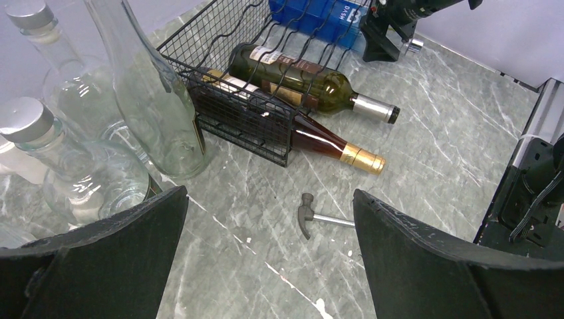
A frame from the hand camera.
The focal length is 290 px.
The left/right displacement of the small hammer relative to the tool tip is 4 cm right.
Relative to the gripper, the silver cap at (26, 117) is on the left.
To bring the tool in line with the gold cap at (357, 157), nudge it right.
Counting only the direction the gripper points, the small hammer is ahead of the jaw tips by 12 cm.
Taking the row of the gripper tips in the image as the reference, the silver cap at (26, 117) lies above it.
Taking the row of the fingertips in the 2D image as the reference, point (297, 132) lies above it.
